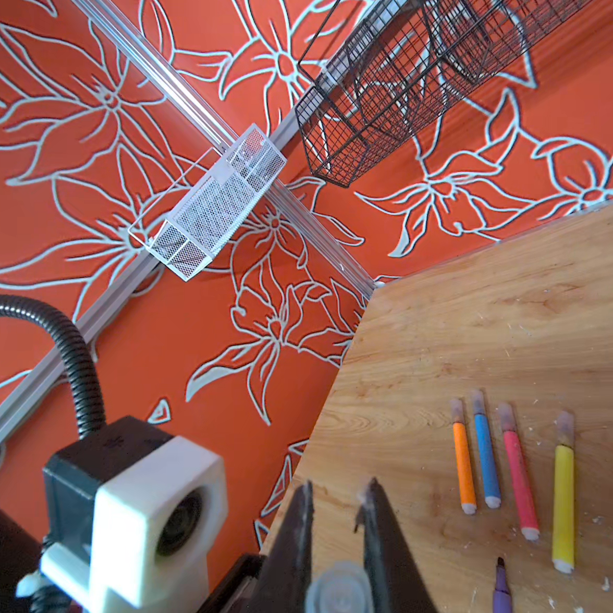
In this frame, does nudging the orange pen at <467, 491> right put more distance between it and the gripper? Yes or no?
yes
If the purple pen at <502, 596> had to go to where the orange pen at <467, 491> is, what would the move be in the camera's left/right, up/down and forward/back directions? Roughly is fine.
0 inches left, 2 inches up, 3 inches forward
